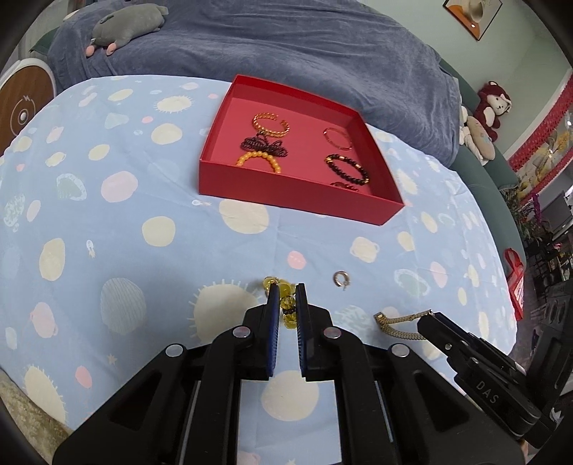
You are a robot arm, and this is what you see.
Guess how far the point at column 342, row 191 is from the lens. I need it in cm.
22.1 cm, roughly.
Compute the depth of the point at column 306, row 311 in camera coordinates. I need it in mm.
I'd estimate 91 mm.
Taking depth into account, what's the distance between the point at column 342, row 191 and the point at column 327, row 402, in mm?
The distance is about 208 mm.
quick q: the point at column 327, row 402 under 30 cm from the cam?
yes
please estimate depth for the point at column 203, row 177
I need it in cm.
That's 19.5 cm.
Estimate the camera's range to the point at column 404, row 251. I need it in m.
The depth is 0.277 m.
